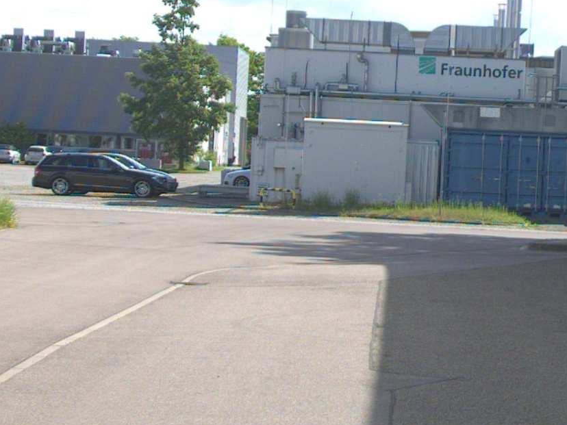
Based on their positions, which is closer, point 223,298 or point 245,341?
point 245,341

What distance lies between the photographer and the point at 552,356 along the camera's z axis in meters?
18.9

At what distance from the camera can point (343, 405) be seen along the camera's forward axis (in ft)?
49.0

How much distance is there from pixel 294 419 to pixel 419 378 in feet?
9.14

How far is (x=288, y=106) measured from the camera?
76.7m

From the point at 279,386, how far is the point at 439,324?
6.19 meters

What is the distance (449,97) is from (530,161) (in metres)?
6.93

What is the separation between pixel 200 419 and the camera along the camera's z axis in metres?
14.2

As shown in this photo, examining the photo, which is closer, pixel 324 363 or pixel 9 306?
pixel 324 363

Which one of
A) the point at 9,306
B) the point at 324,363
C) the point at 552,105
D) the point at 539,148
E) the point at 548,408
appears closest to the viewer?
the point at 548,408

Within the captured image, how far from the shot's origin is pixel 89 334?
2036 cm

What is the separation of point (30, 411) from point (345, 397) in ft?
7.23

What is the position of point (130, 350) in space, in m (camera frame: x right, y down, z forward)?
(-1.22, 1.10, 18.84)

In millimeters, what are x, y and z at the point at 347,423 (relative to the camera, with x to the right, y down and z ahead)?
(380, 1245, 13915)

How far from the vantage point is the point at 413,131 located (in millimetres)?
70026

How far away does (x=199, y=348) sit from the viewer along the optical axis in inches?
746

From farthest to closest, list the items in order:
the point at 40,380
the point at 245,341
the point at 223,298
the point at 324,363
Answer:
1. the point at 223,298
2. the point at 245,341
3. the point at 324,363
4. the point at 40,380

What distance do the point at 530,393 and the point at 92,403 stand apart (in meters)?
3.02

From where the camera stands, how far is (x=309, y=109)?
76719 mm

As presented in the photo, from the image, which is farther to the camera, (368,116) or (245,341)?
(368,116)

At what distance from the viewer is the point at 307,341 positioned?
19879 mm

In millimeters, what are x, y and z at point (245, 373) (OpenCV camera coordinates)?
(-275, 1151, 16933)

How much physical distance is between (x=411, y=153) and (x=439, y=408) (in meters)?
55.4
